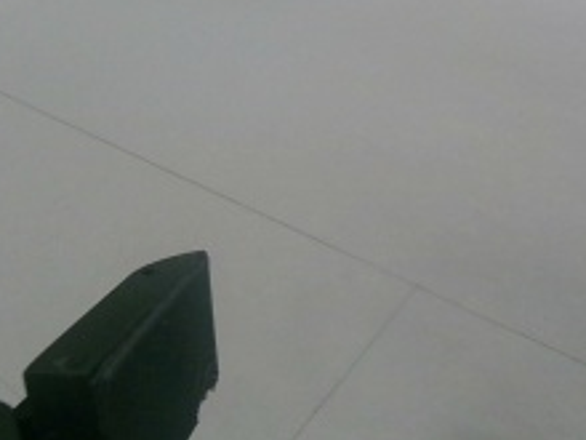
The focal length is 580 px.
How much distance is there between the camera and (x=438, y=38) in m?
0.27

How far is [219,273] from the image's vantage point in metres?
0.20

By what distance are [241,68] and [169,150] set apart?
0.206ft

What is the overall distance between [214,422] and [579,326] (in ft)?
0.34

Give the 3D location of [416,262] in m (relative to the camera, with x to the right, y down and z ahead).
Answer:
(0.039, 0.013, 0.179)

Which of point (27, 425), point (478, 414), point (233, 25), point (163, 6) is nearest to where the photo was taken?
point (27, 425)

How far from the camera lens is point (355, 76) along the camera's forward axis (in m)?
0.26

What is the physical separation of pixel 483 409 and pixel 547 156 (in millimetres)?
102

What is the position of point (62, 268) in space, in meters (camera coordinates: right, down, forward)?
(-0.078, 0.017, 0.213)

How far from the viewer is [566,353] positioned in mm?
144

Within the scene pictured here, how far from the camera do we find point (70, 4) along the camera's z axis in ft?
1.25

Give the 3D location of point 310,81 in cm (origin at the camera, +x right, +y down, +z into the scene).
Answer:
(0.9, -6.2, 26.6)

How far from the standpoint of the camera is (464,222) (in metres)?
0.19

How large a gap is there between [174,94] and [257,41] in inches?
2.08

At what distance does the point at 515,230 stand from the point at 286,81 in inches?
5.31

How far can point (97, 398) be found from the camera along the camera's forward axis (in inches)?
2.55

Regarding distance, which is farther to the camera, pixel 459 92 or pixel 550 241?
pixel 459 92

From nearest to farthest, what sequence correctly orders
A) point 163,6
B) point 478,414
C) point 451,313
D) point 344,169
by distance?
1. point 478,414
2. point 451,313
3. point 344,169
4. point 163,6

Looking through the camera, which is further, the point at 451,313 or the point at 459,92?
the point at 459,92

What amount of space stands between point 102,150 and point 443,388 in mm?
180

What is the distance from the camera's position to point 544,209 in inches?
7.16

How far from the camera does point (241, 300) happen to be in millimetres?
184
